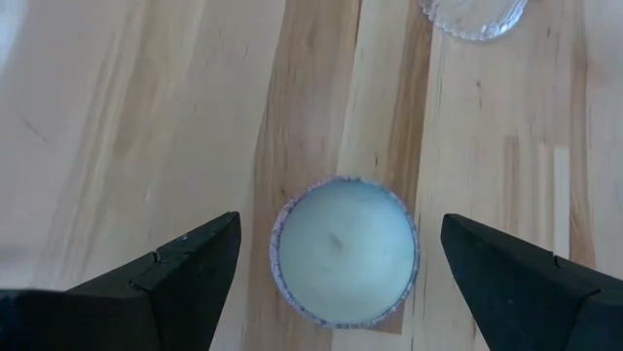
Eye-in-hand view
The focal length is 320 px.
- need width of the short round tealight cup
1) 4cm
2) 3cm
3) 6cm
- 3
